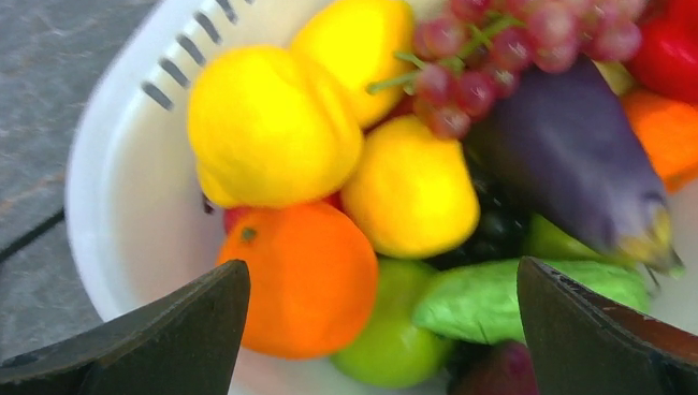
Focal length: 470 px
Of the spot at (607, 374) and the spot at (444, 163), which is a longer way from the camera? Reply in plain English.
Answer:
The spot at (444, 163) is further away.
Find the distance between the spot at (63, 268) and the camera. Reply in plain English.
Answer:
That's 32.1 cm.
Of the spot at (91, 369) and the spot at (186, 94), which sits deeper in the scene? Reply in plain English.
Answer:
It's the spot at (186, 94).
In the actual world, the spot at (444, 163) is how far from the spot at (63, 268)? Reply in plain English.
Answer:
About 26.2 cm, straight-line.
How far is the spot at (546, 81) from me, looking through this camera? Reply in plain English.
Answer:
Estimated at 21.2 cm.
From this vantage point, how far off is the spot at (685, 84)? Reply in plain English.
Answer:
22.1 cm or so.
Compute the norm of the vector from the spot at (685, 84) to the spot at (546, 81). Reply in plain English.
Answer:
My estimate is 7.8 cm.
